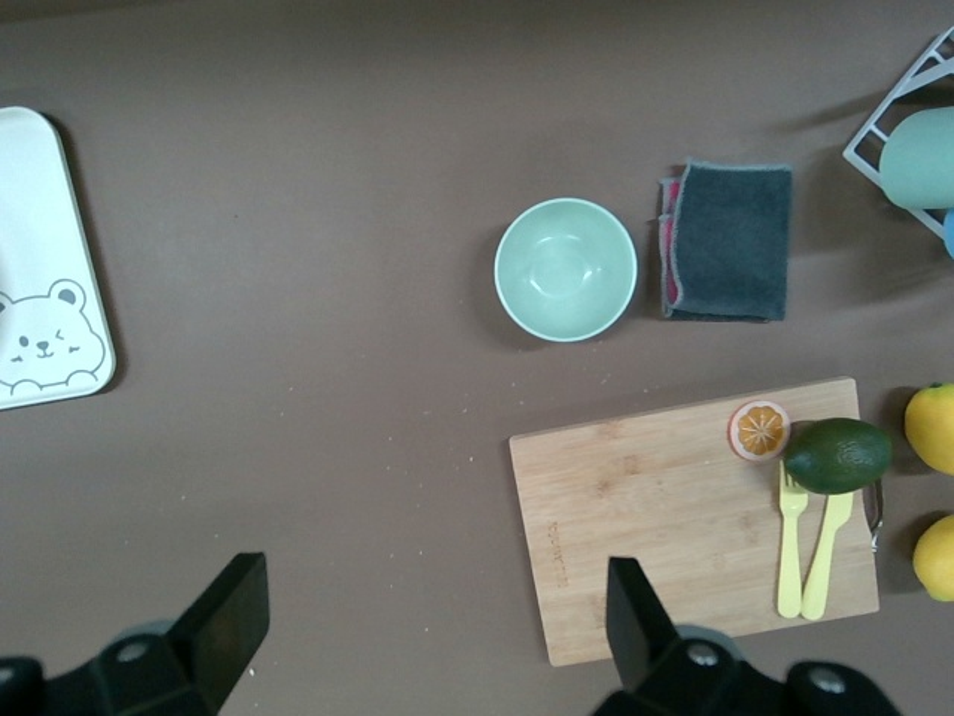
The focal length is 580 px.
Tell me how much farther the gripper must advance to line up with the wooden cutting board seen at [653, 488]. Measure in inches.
About 14.6 in.
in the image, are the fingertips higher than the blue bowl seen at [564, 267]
No.
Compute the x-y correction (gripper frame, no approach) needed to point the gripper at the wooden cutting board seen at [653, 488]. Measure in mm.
Right by 179 mm, down by 106 mm.
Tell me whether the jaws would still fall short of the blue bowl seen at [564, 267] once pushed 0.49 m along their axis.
No.
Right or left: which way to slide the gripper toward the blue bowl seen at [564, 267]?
Right.
